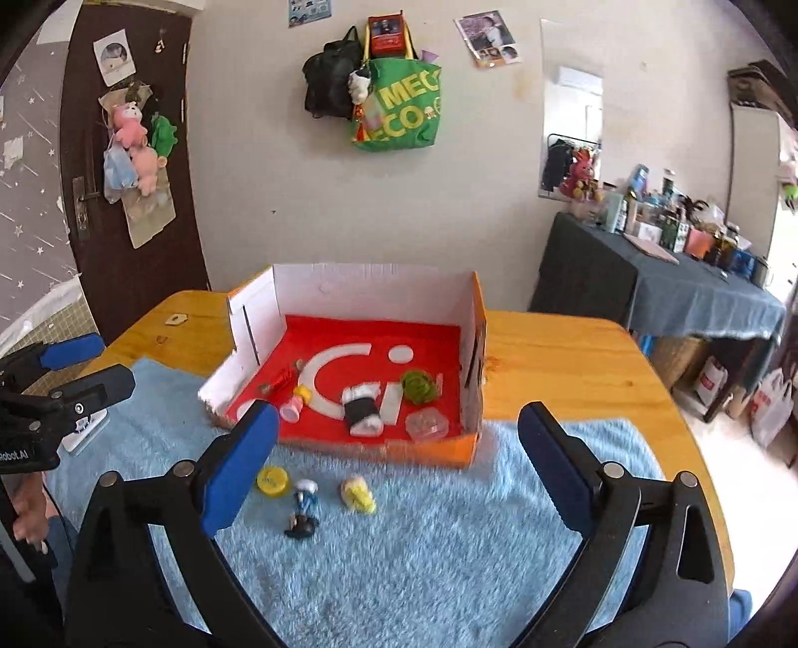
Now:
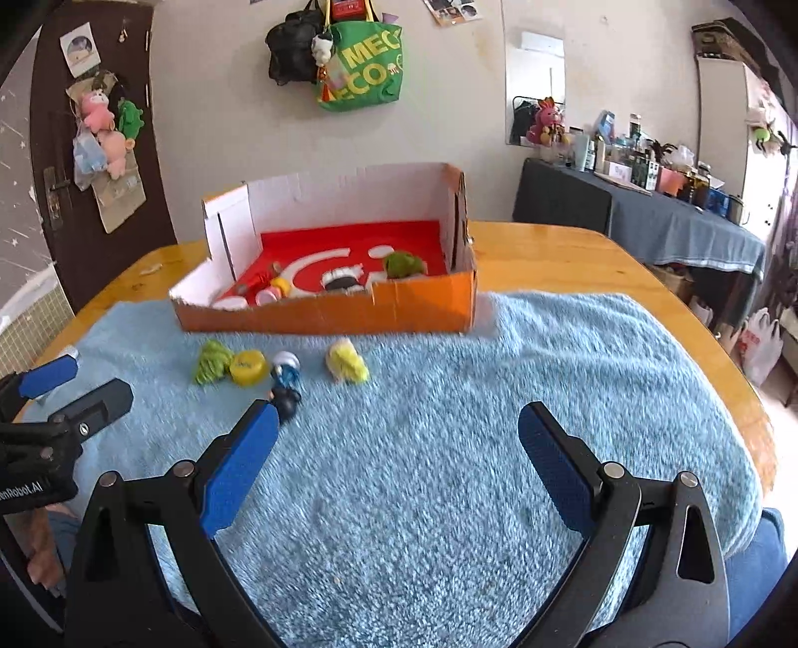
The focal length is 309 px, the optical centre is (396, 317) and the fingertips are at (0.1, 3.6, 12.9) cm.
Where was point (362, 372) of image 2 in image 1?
[370, 507]
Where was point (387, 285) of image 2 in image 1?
[398, 437]
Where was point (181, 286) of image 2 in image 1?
[208, 384]
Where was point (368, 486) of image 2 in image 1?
[366, 598]
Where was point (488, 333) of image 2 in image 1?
[484, 475]
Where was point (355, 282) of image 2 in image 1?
[372, 408]
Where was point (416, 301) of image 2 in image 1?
[422, 451]
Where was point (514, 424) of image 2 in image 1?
[485, 563]
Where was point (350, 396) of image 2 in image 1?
[359, 523]
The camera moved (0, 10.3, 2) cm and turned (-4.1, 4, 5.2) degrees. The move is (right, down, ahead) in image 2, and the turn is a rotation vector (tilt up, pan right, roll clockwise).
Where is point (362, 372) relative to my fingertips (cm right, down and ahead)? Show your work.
In image 1: (370, 507)
Lens distortion: too large to triangulate
Estimated depth ≈ 20.4 cm
Right of the camera = (x − centre x) × depth ÷ focal length = (362 − 396) × 20.4 ÷ 309 = -2.2 cm
Down from the camera = (y − centre y) × depth ÷ focal length = (372 − 317) × 20.4 ÷ 309 = 3.6 cm
Offset = (right, down, depth) − fingertips = (-2.2, 3.6, 20.4) − (0.1, 3.6, 12.9) = (-2.3, 0.0, 7.5) cm
Between the fingers? no
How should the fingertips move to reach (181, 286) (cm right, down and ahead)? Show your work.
In image 1: (208, 384)
Lens distortion: too large to triangulate
Estimated depth ≈ 25.2 cm
Right of the camera ≈ -21.4 cm
Down from the camera ≈ -3.1 cm
Offset = (right, down, depth) − fingertips = (-21.4, -3.1, 25.2) − (0.1, 3.6, 12.9) = (-21.5, -6.7, 12.3) cm
Between the fingers? no
